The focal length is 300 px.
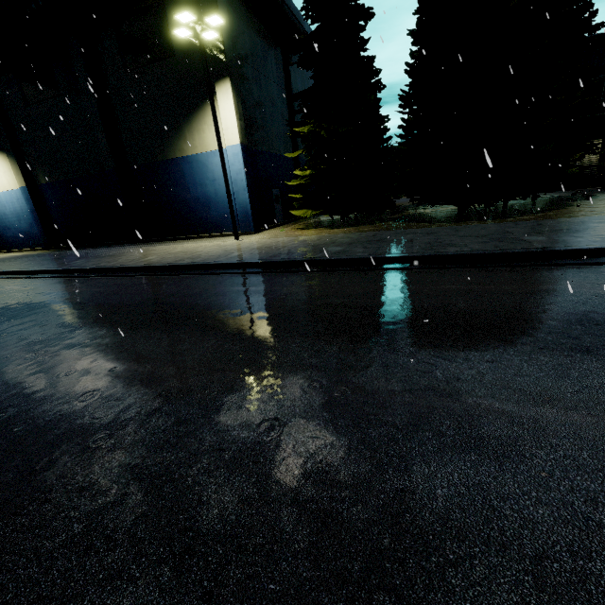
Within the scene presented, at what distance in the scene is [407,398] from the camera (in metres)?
3.13

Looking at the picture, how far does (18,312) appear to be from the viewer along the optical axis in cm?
811

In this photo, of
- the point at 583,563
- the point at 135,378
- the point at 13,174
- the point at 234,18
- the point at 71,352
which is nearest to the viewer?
the point at 583,563

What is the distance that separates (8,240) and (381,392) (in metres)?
38.7

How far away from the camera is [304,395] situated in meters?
3.37

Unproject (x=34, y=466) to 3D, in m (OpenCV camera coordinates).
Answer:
(-2.50, 1.53, 2.83)

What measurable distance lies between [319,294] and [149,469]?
185 inches

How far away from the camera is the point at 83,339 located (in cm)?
571

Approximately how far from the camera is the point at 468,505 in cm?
205

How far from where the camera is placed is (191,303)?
23.3 ft

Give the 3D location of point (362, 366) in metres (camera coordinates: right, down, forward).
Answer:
(0.75, 0.80, 3.79)

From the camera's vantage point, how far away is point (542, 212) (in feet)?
46.3

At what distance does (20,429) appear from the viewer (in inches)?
133

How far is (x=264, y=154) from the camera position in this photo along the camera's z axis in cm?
2148

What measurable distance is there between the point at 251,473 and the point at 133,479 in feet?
3.34

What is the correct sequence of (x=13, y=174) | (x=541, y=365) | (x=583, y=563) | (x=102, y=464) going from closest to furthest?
(x=583, y=563) → (x=102, y=464) → (x=541, y=365) → (x=13, y=174)

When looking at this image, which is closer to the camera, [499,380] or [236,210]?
[499,380]

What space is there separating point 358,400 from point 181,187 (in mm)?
21299

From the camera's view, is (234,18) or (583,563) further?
(234,18)

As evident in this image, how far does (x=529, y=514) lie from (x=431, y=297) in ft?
13.8

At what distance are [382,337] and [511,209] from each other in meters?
16.7

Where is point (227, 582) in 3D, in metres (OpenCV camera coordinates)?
(-0.44, 1.65, 1.79)

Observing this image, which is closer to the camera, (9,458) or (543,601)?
(543,601)
